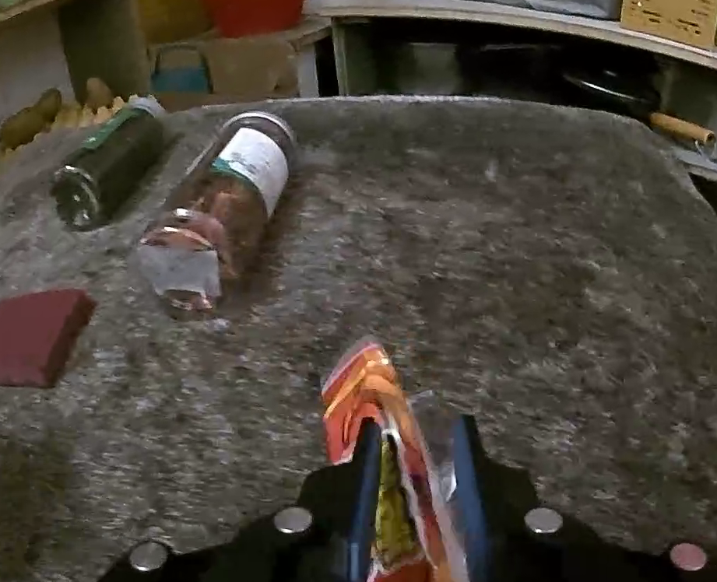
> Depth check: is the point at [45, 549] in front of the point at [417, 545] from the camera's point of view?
No.
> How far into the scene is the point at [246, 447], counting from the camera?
~17.4 centimeters.
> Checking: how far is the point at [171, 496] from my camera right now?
~16.0 centimeters.
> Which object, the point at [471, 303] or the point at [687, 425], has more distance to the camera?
The point at [471, 303].
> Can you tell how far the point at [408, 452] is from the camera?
~12.8 centimeters.
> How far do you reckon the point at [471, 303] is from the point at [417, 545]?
~13.5 centimeters.
